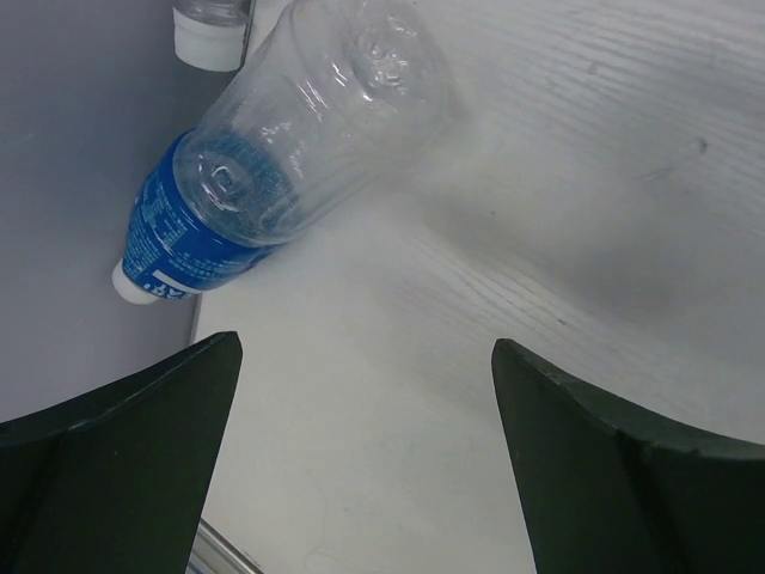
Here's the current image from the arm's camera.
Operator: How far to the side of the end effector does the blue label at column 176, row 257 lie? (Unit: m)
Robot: left: 0.085
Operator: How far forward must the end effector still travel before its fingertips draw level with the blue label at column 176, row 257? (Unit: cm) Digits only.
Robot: 5.8
